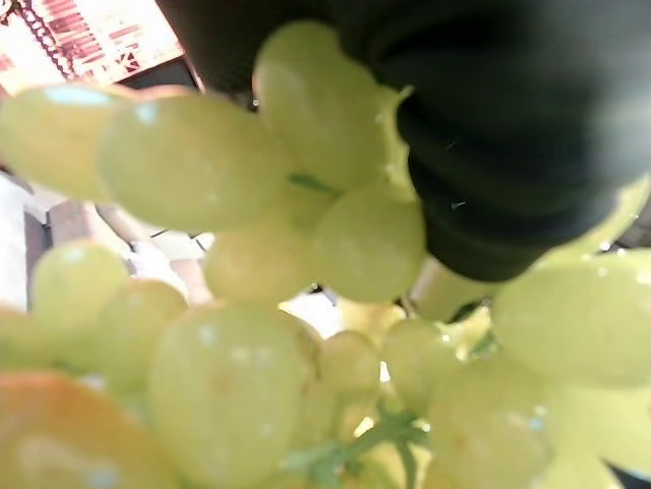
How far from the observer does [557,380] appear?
6.4 cm

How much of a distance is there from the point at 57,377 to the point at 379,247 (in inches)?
2.70

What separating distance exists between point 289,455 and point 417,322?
4.9 centimetres

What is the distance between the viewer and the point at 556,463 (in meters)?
0.070

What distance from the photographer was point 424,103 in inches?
1.99

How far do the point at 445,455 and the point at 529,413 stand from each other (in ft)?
0.071

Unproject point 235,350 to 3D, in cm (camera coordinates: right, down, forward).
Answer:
(-1.9, 1.7, 6.4)

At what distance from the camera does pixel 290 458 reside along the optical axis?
0.073 metres

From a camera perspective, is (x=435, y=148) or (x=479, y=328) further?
(x=479, y=328)

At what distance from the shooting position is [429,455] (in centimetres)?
8.5

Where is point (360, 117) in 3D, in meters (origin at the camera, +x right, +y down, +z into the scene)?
(0.005, -0.029, 0.062)

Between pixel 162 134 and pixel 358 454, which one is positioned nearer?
pixel 162 134

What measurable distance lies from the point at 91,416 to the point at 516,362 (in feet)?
0.282

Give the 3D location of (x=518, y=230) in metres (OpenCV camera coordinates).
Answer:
(0.029, -0.005, 0.050)

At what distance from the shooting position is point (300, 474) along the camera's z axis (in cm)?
7.6

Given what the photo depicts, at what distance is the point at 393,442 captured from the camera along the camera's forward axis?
8.9cm

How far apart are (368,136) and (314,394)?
59 mm

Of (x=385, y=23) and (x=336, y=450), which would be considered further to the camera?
(x=336, y=450)

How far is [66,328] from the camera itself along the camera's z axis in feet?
0.283

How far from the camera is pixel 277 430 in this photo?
68 mm

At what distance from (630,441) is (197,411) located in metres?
0.095
